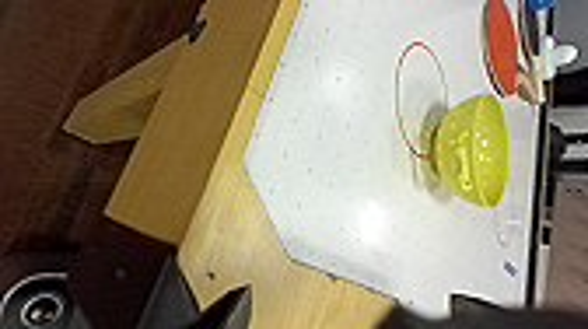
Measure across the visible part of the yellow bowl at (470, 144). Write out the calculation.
True span ≈ 10.1 cm
Endpoints: (470, 99), (470, 201)
Span in pixels = 201 − 99 = 102 px
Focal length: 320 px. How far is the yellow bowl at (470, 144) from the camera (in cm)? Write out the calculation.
Distance from the camera = focal length × true span ÷ span in pixels = 320 × 10.1 ÷ 102 = 31.7 cm
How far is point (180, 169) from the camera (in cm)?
18.6
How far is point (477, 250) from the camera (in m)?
0.476
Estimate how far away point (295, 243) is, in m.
0.213
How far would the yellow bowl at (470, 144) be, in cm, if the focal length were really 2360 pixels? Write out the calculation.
Distance from the camera = focal length × true span ÷ span in pixels = 2360 × 10.1 ÷ 102 = 233.7 cm
